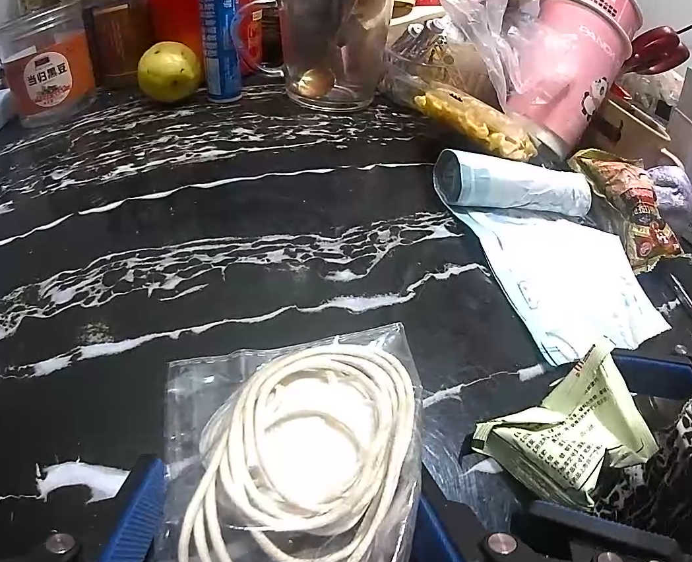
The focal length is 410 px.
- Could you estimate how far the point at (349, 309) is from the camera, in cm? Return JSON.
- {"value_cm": 16.4}
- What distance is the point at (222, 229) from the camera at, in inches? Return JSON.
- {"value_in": 7.4}
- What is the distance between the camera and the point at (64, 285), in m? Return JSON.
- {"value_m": 0.152}
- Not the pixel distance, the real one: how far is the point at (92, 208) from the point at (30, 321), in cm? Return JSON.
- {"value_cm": 8.1}
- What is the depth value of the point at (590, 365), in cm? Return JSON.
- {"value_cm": 13.5}
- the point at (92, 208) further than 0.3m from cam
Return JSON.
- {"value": false}
